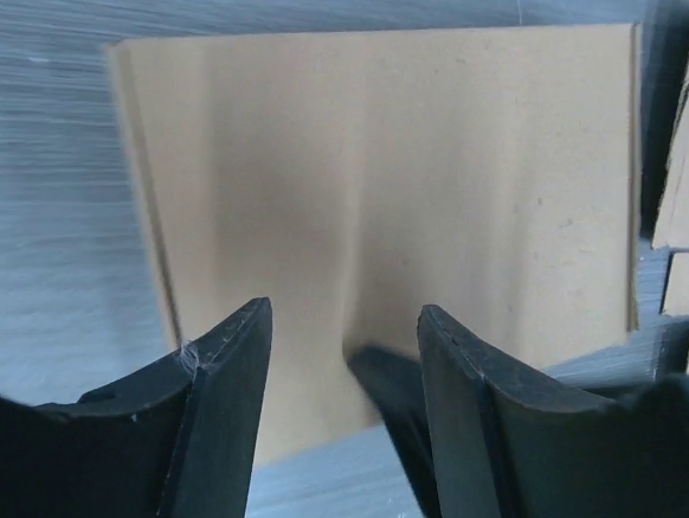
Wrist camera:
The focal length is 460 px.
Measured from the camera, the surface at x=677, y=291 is 383 millimeters away.
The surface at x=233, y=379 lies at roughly 102 millimeters from the camera.
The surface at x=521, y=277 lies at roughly 247 millimeters from the camera.
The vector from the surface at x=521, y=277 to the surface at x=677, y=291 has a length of 230 millimeters.
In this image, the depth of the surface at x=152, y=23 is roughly 215 millimeters.
